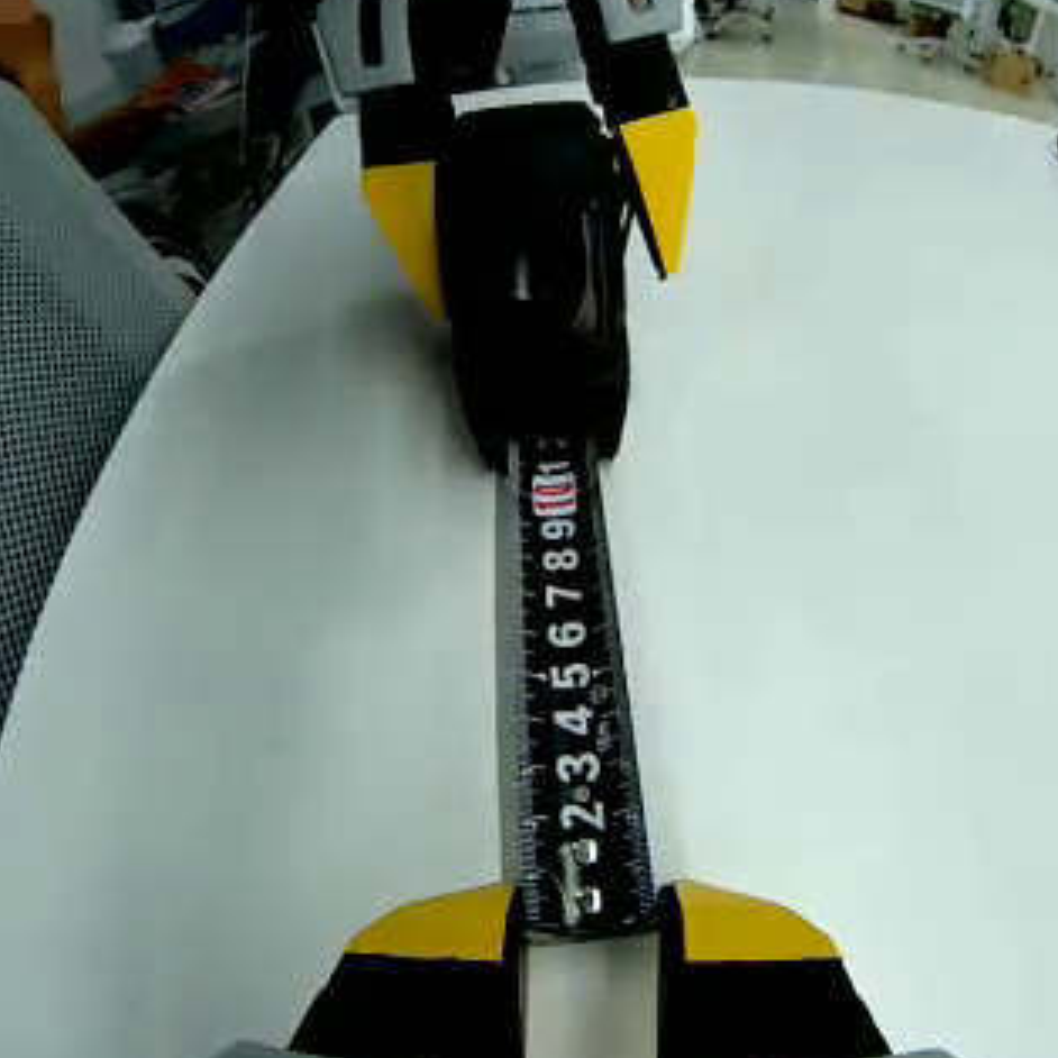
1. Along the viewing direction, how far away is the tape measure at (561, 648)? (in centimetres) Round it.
15 centimetres
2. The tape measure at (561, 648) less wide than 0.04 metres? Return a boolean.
true
